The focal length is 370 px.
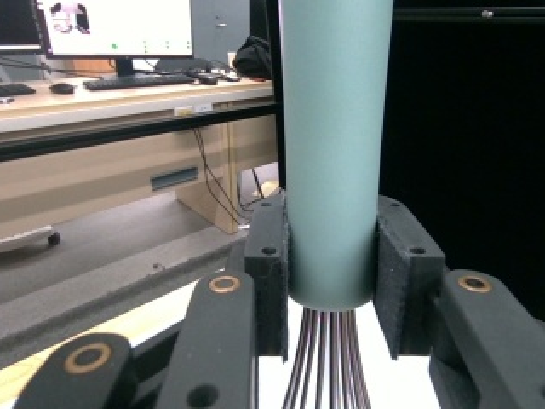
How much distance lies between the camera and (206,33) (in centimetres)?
403.1

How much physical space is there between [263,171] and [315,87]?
2283 mm

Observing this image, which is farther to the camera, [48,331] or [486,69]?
[48,331]

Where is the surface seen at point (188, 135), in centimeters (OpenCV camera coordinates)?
(-34.7, -28.5, 153.9)

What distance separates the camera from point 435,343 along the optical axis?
7.4 centimetres

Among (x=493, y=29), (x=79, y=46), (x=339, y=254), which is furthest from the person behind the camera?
(x=79, y=46)

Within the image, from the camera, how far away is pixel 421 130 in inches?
39.65

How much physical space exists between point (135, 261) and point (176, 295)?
1169 millimetres

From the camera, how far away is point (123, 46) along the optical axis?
1559 millimetres

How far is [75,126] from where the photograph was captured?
3.993ft

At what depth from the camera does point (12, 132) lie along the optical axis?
111.9cm

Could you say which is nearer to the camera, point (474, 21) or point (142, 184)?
point (474, 21)

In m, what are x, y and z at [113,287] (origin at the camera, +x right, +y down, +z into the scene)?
(-0.635, 0.331, 1.495)

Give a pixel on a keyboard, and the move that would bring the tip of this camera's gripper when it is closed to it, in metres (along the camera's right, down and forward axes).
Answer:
(138, 80), offset (-0.565, -0.517, 1.427)

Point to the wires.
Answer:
(332, 362)

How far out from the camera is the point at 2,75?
1709mm

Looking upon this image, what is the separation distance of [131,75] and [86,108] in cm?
50.8

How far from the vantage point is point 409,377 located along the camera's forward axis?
41.6 cm

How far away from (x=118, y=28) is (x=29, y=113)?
596 millimetres
